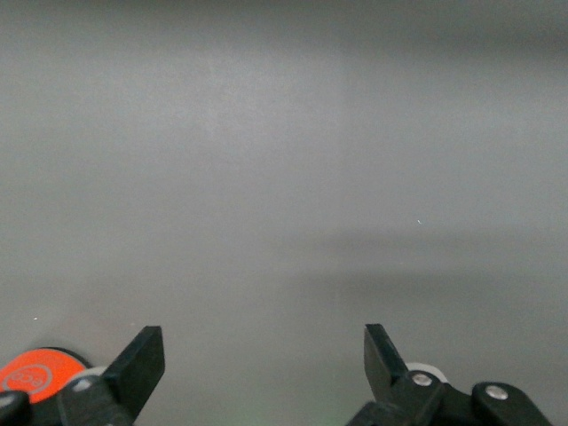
Question: Given the spot at (137,384) and the spot at (67,372), return the one closer to the camera.
Answer: The spot at (137,384)

Question: dist the spot at (416,173) to the spot at (67,372) in meters?
Answer: 0.693 meters

Question: Let me know the depth of the spot at (204,204). Give it in meters.
Answer: 0.591 meters

Question: What depth would a depth sensor at the camera report for the spot at (402,338) in meters?
Answer: 0.624 meters

Question: The spot at (452,117): more than 0.3 meters from the lens or not? True or false?
Answer: True

Question: Find the distance between the spot at (239,192) and the camera. Give it in meters.
Answer: 0.585 meters

